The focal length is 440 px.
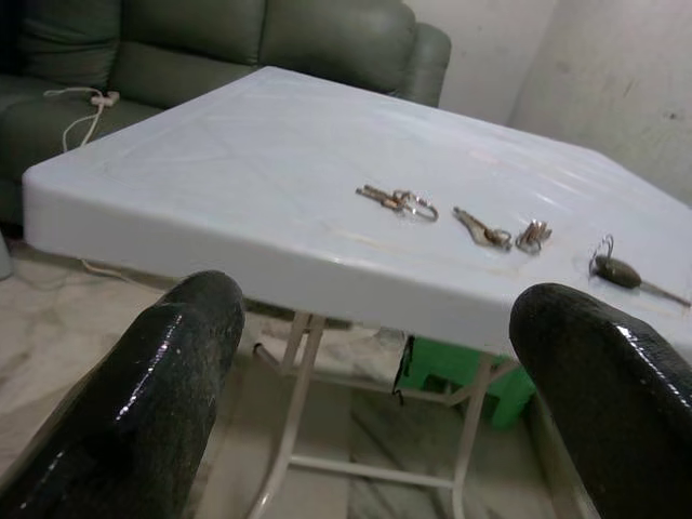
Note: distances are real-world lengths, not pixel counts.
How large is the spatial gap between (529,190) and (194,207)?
40.7 cm

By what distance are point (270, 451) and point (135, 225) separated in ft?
2.650

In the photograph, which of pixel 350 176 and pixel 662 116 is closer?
pixel 350 176

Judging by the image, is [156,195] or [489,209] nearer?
[156,195]

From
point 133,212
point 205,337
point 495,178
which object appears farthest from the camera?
point 495,178

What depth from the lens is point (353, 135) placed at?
1.834 ft

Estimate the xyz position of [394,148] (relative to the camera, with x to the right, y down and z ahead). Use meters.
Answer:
(0.054, -0.138, 0.548)

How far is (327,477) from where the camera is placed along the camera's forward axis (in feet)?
3.029

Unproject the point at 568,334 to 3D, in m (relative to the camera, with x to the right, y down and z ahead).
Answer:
(0.040, 0.014, 0.082)

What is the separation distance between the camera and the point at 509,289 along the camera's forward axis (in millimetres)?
289

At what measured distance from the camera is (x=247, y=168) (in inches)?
14.28

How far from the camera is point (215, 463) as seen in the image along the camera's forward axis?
88.9cm

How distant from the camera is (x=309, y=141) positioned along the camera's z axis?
0.483 metres

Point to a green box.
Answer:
(456,380)

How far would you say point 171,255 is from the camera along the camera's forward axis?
0.868ft

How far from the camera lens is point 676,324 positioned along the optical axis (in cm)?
30.7

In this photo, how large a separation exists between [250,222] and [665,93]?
3.739 ft

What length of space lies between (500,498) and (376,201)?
0.903 metres
